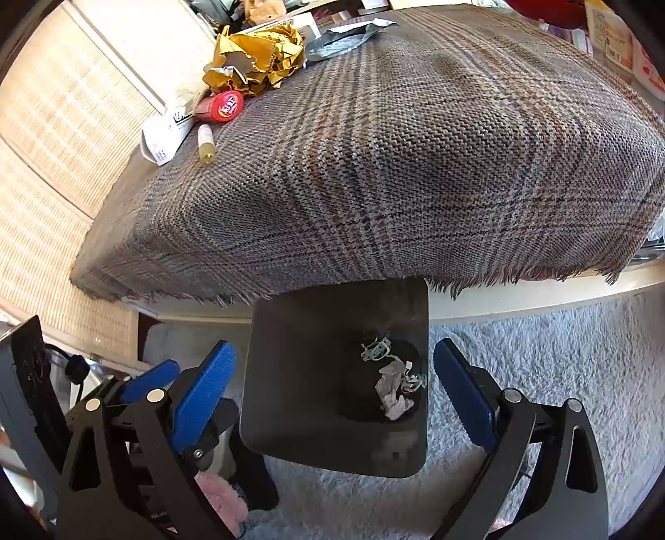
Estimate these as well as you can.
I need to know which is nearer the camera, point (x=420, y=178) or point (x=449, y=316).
point (x=420, y=178)

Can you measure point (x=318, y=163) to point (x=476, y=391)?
about 115 millimeters

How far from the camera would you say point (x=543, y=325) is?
about 328 millimeters

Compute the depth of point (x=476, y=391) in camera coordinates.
about 68 millimeters

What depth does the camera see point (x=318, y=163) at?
about 113 millimeters

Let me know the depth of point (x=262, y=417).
about 234 millimeters

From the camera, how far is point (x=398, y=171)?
about 108 millimeters

